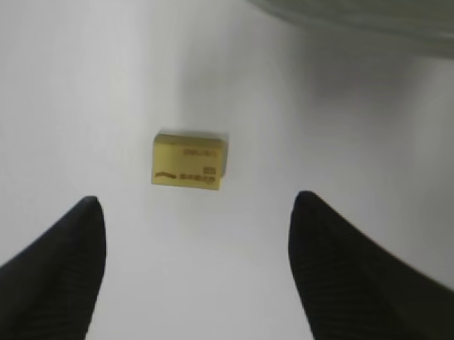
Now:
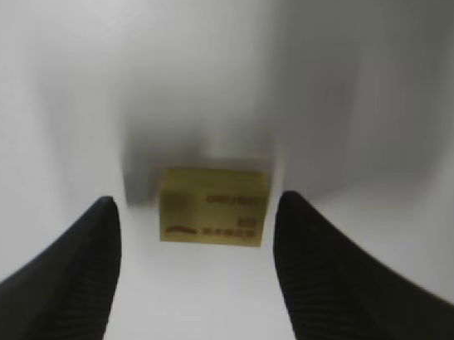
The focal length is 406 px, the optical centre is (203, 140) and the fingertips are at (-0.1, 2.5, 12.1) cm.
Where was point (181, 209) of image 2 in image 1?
[166, 159]
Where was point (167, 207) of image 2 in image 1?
[157, 158]
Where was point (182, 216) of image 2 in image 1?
[166, 164]
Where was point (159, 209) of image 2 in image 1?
[152, 159]
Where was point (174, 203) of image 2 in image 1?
[162, 155]
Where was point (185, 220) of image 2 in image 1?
[168, 167]
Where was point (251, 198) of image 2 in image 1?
[212, 151]
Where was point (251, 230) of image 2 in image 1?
[212, 177]
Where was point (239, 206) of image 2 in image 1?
[204, 157]
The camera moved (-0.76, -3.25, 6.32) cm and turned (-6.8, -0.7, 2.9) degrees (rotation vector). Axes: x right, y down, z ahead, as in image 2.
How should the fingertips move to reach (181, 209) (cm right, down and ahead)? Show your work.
Match in image 1: (166, 159)
Lens distortion: small
Corrected for the turn = (166, 159) rotated by (6.8, 0.7, -2.9) degrees = (171, 113)
Parallax in y = 113 - 209 = -96 px
Pixels from centre = 113 - 140 = -27 px
Depth = (focal length · move down - pixels from centre · move ahead) / parallax = (406 · (-3.25) - (-27) · 6.32) / (-96) = (-1319.5 - (-170.64)) / (-96) = -1148.86 / (-96) = 12.0 cm
Right of the camera = (x - centre x) · depth / focal length = (181 - 203) · 12.0 / 406 = -0.7 cm
Down from the camera = (y - centre y) · depth / focal length = (209 - 140) · 12.0 / 406 = 2.0 cm
From the fingertips = (right, down, depth) - fingertips = (-0.7, 2.0, 12.0) - (-0.1, 2.5, 12.1) = (-0.6, -0.5, -0.1) cm
Between the fingers? yes
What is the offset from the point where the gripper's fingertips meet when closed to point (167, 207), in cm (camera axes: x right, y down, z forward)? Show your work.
Match in image 1: (157, 158)
Lens distortion: small
Corrected for the turn = (157, 158) rotated by (6.8, 0.7, -2.9) degrees = (162, 112)
Parallax in y = 112 - 207 = -95 px
Pixels from centre = 112 - 140 = -28 px
Depth = (focal length · move down - pixels from centre · move ahead) / parallax = (406 · (-3.25) - (-28) · 6.32) / (-95) = (-1319.5 - (-176.96)) / (-95) = -1142.54 / (-95) = 12.0 cm
Right of the camera = (x - centre x) · depth / focal length = (167 - 203) · 12.0 / 406 = -1.1 cm
Down from the camera = (y - centre y) · depth / focal length = (207 - 140) · 12.0 / 406 = 2.0 cm
From the fingertips = (right, down, depth) - fingertips = (-1.1, 2.0, 12.0) - (-0.1, 2.5, 12.1) = (-1.0, -0.5, -0.1) cm
Between the fingers? yes
